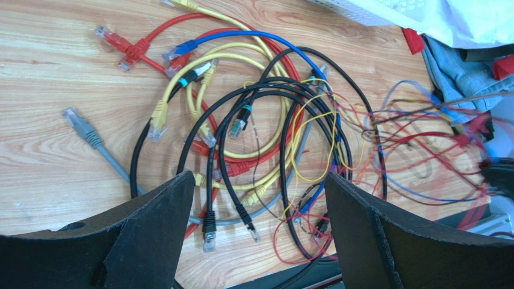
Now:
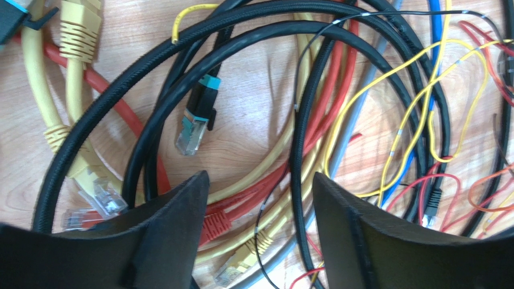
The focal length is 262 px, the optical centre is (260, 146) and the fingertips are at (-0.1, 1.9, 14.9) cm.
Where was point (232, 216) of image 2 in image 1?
[251, 167]
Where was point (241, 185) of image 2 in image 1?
[255, 155]
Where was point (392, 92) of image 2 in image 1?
[321, 133]
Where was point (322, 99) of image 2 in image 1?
[290, 128]
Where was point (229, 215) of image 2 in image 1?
[250, 165]
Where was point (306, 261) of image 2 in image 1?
[286, 207]
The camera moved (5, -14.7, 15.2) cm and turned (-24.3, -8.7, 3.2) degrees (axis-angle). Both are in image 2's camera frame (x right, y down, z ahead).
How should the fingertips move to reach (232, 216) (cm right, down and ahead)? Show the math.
Match in image 1: (251, 167)
Lens distortion: small
Corrected for the turn = (251, 167) rotated by (24.3, 8.7, -3.2) degrees = (290, 51)
Shift in y = 51 − 216 = -165 px
Pixels from centre = 51 − 146 = -95 px
Depth = (focal length × move down − pixels from centre × move ahead) / shift = (262 × (-14.7) − (-95) × 15.2) / (-165) = (-3851.4 − (-1444)) / (-165) = -2407.4 / (-165) = 14.6 cm
Right of the camera = (x − centre x) × depth / focal length = (232 − 260) × 14.6 / 262 = -1.6 cm
Down from the camera = (y − centre y) × depth / focal length = (216 − 146) × 14.6 / 262 = 3.9 cm
Offset = (right, down, depth) − fingertips = (-1.6, 3.9, 14.6) − (-0.1, 1.9, 14.9) = (-1.5, 2.0, -0.3) cm
Is that point where the fingertips would close? maybe
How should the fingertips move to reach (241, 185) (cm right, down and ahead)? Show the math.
Match in image 1: (255, 155)
Lens distortion: small
Corrected for the turn = (255, 155) rotated by (24.3, 8.7, -3.2) degrees = (294, 37)
Shift in y = 37 − 185 = -148 px
Pixels from centre = 37 − 146 = -109 px
Depth = (focal length × move down − pixels from centre × move ahead) / shift = (262 × (-14.7) − (-109) × 15.2) / (-148) = (-3851.4 − (-1656.8)) / (-148) = -2194.6 / (-148) = 14.8 cm
Right of the camera = (x − centre x) × depth / focal length = (241 − 260) × 14.8 / 262 = -1.1 cm
Down from the camera = (y − centre y) × depth / focal length = (185 − 146) × 14.8 / 262 = 2.2 cm
Offset = (right, down, depth) − fingertips = (-1.1, 2.2, 14.8) − (-0.1, 1.9, 14.9) = (-1.0, 0.3, -0.1) cm
Is that point where the fingertips would close? yes
